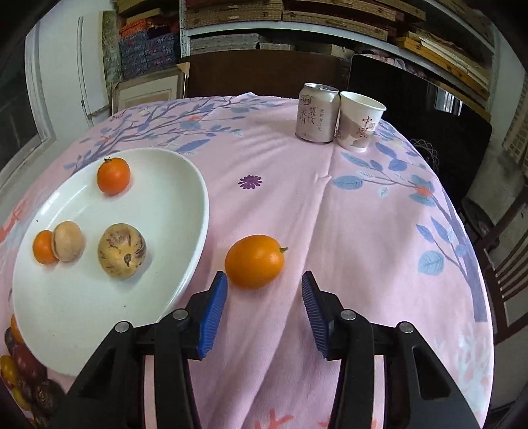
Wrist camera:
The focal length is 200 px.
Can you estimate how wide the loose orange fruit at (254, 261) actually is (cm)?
3.5 centimeters
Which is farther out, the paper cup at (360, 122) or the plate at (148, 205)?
the paper cup
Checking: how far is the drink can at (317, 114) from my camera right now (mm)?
258 millimeters
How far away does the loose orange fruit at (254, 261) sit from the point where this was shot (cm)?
12.3 centimeters
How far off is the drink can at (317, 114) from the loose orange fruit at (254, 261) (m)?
0.242 meters
